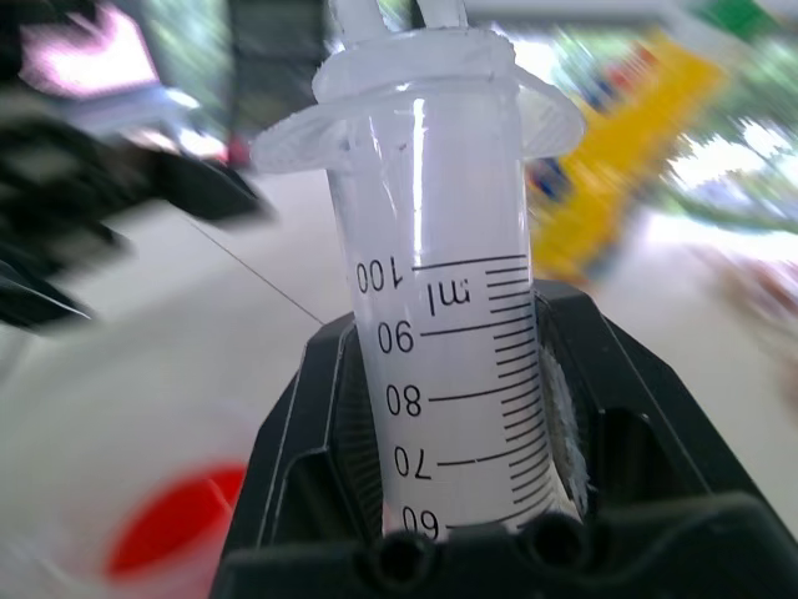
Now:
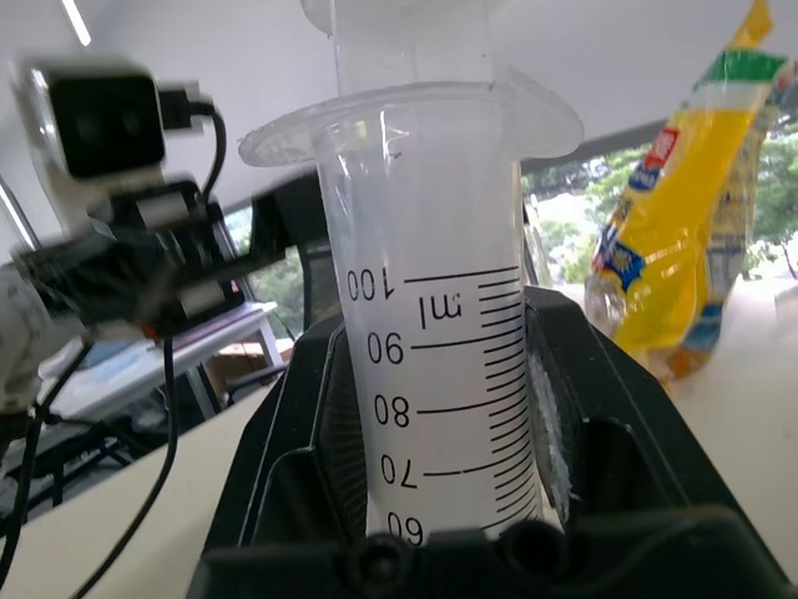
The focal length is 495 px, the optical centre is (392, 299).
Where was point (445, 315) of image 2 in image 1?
moved
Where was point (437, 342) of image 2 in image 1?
moved
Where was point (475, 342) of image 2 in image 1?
moved
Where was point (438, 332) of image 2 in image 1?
moved
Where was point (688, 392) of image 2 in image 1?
hidden
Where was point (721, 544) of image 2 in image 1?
on the gripper
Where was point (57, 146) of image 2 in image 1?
out of view
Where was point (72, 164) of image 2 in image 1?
out of view
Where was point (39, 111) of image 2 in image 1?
out of view
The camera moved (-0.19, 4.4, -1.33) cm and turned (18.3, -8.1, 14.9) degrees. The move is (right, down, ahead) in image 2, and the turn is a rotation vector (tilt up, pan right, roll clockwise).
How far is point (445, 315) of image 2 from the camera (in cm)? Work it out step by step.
Match in image 1: it moved, so can't triangulate
Depth by eye ≈ 7.7 cm
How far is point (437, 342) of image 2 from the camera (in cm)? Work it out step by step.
Match in image 1: it moved, so can't triangulate
Depth by eye ≈ 7.7 cm
